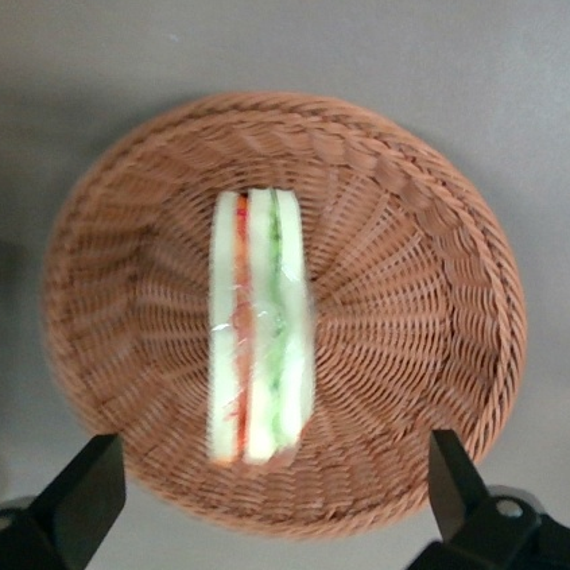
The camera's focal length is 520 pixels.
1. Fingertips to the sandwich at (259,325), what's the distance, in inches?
4.8
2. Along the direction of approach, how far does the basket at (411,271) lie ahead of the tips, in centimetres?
17.7
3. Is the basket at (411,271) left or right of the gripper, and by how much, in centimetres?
right 5.4
